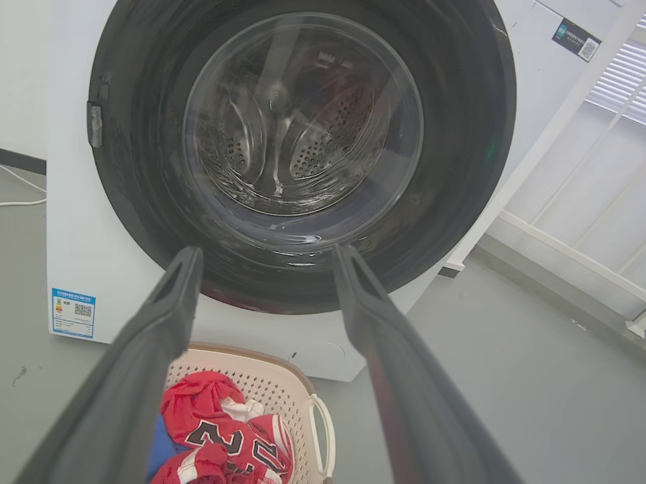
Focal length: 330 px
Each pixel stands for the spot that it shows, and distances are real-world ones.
point (36,346) / point (85,31) distance = 54.8cm
estimated 3D distance, point (280,73) to point (288,260) = 25.4cm
measured depth of point (36,346) = 53.5cm
distance from camera to point (17,211) = 76.4cm
camera-nearest of point (288,260) and point (85,31) = Point (85,31)
point (89,158) z-depth = 37.8cm
point (280,73) distance from lens = 39.2cm
